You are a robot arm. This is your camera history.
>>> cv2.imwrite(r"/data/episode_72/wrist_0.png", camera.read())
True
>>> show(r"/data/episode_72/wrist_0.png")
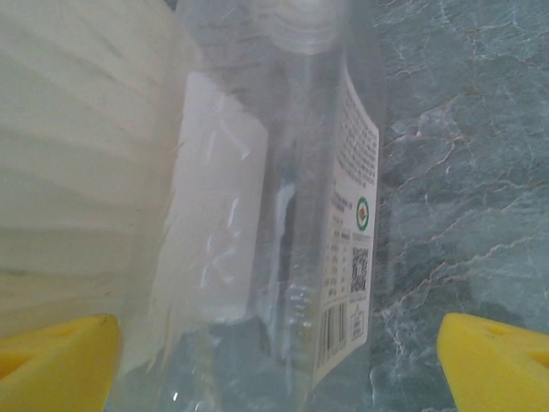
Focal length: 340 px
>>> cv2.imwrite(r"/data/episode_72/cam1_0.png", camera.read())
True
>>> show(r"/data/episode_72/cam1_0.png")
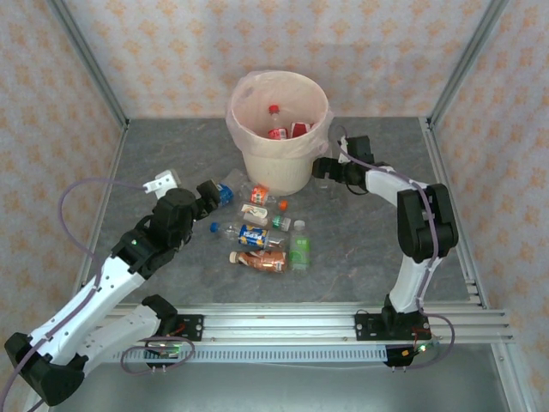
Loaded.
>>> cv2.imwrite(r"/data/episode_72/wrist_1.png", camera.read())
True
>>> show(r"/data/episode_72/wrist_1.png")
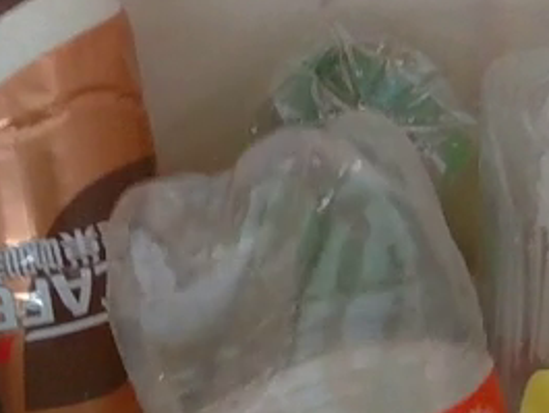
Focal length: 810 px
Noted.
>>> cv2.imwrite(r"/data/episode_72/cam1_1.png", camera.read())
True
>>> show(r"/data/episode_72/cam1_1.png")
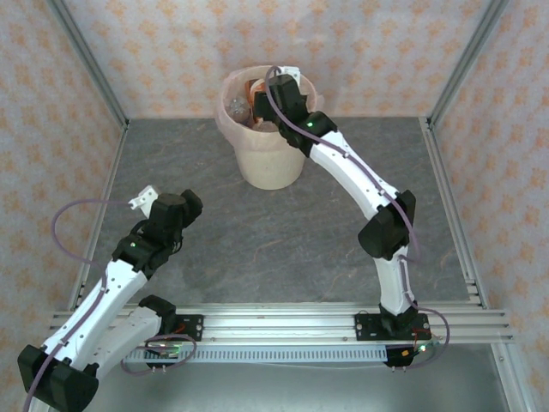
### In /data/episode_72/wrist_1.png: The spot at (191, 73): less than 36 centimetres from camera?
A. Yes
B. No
A

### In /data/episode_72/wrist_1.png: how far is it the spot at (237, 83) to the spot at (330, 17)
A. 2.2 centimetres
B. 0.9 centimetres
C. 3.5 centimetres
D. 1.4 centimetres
C

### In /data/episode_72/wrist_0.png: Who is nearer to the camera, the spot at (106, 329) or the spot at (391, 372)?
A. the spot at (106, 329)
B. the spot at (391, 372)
A

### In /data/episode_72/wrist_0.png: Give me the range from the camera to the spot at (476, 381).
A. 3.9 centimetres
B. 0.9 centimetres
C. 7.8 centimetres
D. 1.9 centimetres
C

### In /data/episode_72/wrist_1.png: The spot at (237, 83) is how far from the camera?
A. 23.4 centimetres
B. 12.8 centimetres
A

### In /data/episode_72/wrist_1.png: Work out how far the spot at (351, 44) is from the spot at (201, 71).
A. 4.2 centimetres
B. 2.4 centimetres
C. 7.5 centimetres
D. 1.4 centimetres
A

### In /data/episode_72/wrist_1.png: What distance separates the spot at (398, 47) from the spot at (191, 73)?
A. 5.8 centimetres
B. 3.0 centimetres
A

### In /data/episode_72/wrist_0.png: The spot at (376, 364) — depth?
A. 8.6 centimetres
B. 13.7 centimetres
B

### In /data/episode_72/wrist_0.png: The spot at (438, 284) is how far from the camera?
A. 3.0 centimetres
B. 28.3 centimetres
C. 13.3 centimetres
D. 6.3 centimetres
C

